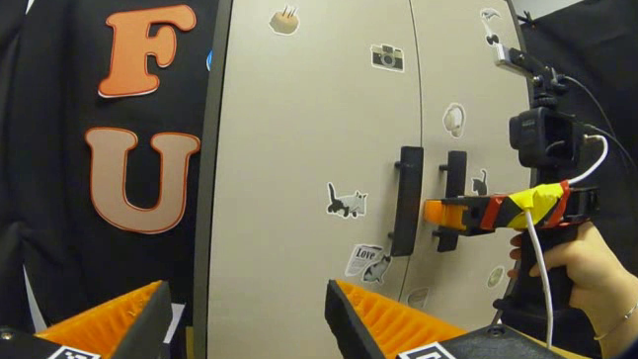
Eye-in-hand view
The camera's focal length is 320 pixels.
**In the actual world, the tall beige double-door shoe cabinet at pixel (312, 166) is how far from the spot at pixel (494, 94) in inches? Format: JSON**
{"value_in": 12.9}

**From the camera's point of view, which is nearer: the spot at pixel (320, 350) or the spot at pixel (209, 325)? Format: JSON**
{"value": "spot at pixel (209, 325)"}

**How far away from the viewer does the tall beige double-door shoe cabinet at pixel (312, 166) sit in inches? Format: JSON**
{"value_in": 13.8}

**Looking from the camera, how much further away is the spot at pixel (80, 135) than the spot at pixel (375, 104) in inches? Format: JSON**
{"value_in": 10.5}

